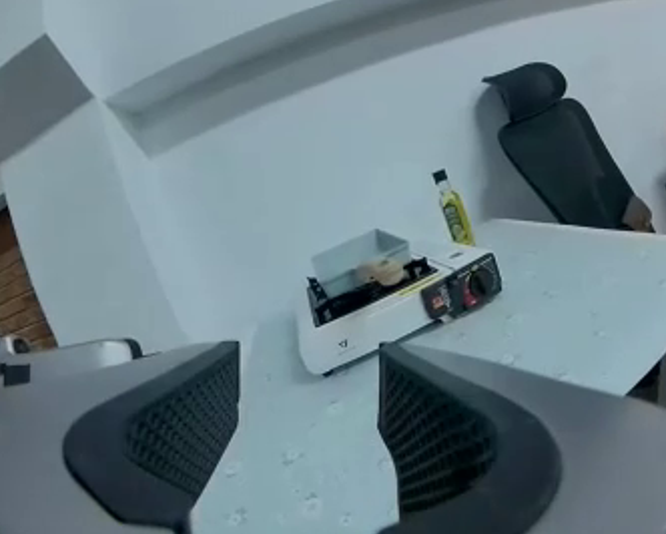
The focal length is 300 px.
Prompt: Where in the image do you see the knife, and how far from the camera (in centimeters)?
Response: Can't see any knife.

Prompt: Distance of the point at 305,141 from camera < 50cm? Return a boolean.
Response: False

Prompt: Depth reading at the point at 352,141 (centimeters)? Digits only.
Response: 78.8

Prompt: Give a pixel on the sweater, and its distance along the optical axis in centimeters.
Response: Sweater not visible.

